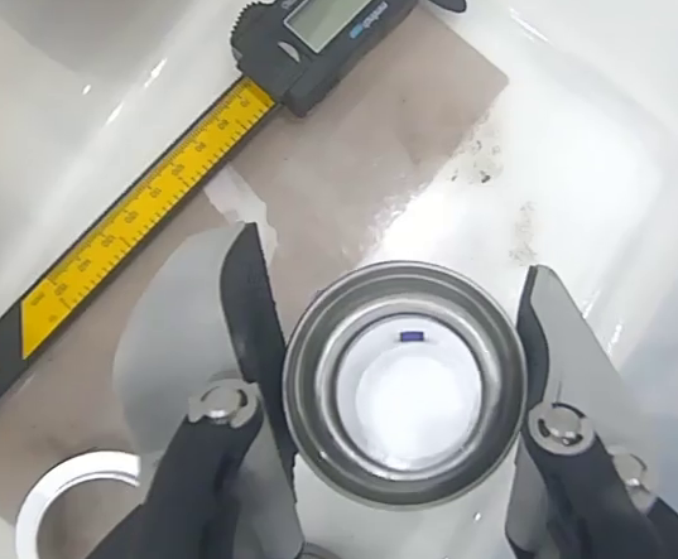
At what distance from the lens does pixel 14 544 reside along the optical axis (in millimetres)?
192

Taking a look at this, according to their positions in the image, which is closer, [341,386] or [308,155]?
[341,386]

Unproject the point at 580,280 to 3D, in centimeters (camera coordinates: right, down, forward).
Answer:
(8.6, 0.1, 21.0)

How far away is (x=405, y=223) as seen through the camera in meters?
0.207

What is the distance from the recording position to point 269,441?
0.099 metres

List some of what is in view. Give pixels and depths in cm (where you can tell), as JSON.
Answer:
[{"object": "flat ring", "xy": [67, 478]}, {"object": "digital caliper", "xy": [191, 153], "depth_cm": 19.5}, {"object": "metal cup", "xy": [404, 393], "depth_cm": 10.7}]

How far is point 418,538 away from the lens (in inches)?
7.87

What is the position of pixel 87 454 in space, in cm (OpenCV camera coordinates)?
(-7.4, 5.2, 18.4)

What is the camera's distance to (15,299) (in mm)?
197

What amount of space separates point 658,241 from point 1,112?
0.708ft

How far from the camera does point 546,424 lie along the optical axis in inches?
3.57

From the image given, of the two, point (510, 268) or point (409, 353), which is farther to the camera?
point (510, 268)

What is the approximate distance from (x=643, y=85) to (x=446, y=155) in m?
0.082

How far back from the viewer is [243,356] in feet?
0.355

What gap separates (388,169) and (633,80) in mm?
100

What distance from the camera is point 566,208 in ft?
0.693

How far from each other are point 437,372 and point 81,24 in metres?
0.143

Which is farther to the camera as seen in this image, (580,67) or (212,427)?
(580,67)
